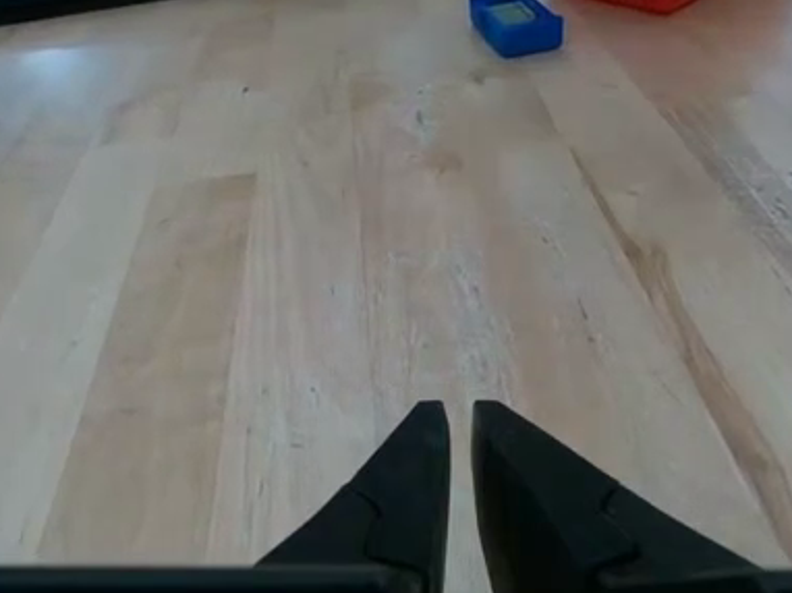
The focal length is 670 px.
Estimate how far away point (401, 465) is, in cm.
8.0
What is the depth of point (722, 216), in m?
0.246
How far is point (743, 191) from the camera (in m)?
0.255
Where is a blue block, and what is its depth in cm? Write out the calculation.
Position in the image: (517, 25)
Opposite edges: (477, 28), (552, 13)
Apparent span = √((552 − 477)² + (28 − 13)²) = 76 px
Real span ≈ 4.3 cm
Distance = focal length × real span / apparent span = 670 × 4.3 / 76 = 37.9 cm
